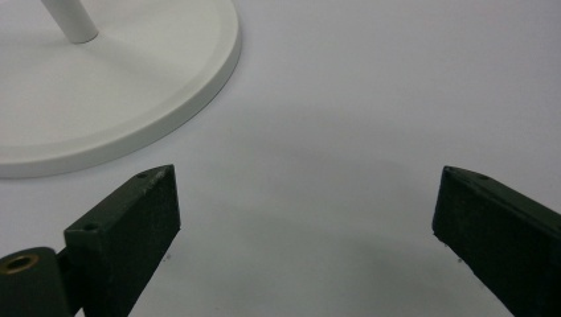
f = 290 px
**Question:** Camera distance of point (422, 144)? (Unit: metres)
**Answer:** 0.144 m

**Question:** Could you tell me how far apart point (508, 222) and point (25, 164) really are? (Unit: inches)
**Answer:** 7.2 in

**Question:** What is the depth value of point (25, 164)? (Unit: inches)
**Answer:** 5.1 in

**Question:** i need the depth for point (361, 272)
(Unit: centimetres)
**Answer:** 10.9 cm

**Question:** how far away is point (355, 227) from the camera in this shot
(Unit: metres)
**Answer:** 0.119 m

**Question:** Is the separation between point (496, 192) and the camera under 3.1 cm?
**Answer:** No

